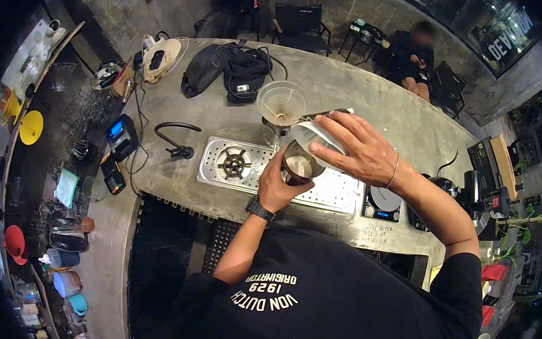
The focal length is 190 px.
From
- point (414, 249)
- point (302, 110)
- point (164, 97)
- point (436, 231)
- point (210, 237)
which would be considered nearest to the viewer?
point (436, 231)

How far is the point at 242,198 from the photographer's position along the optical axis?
590 mm

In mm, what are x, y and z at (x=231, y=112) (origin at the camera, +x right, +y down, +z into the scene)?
(-143, -203, 663)

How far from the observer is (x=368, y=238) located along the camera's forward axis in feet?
1.816

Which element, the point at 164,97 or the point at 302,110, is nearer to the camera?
the point at 302,110

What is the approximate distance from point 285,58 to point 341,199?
0.611 meters

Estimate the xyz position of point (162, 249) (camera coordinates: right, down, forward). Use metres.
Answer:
(-0.633, 0.450, 0.924)

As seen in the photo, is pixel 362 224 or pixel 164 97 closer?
pixel 362 224

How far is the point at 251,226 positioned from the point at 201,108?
0.495 metres

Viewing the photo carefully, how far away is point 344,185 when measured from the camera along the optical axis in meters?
0.597

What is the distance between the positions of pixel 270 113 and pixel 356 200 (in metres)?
0.384

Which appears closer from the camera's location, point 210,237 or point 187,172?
point 187,172

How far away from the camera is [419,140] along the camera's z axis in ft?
2.152

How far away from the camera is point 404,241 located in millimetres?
544

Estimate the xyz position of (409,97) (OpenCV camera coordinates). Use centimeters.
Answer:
(65.9, -35.9, 70.9)

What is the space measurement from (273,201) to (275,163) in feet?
0.271

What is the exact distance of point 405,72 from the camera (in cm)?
147.7

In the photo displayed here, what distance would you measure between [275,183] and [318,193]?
22.2 centimetres

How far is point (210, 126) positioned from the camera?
2.127ft

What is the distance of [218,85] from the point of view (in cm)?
68.8

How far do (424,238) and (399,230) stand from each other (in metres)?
0.158

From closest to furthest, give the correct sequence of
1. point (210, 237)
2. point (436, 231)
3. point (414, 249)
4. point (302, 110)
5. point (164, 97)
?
1. point (436, 231)
2. point (302, 110)
3. point (414, 249)
4. point (164, 97)
5. point (210, 237)

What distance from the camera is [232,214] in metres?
0.576
